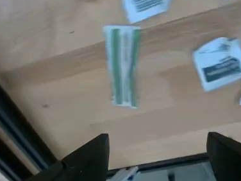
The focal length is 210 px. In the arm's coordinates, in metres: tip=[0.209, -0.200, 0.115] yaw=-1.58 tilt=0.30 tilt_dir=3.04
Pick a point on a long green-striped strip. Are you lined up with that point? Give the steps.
Long green-striped strip: pixel (122, 65)
Where the gripper would land: (151, 49)
Error right in the picture ≈ -0.030 m
Error up in the picture ≈ -0.017 m
Picture right, in the arm's axes = (cos(yaw), sin(yaw)) = (cos(-1.58), sin(-1.58)) = (-0.009, -1.000)
Picture up, in the arm's axes = (-sin(yaw), cos(yaw)) = (1.000, -0.009)
Move = error right × picture right + error up × picture up = -0.030 × (-0.009, -1.000) + (-0.017) × (1.000, -0.009) = (-0.017, 0.030) m
Goal = tip + move = (0.209, -0.200) + (-0.017, 0.030) = (0.192, -0.170) m
Distance to move = √((-0.017)² + 0.030²) = 0.034 m
Lined up (within 0.02 m)? 0.034 ≥ 0.02, so no
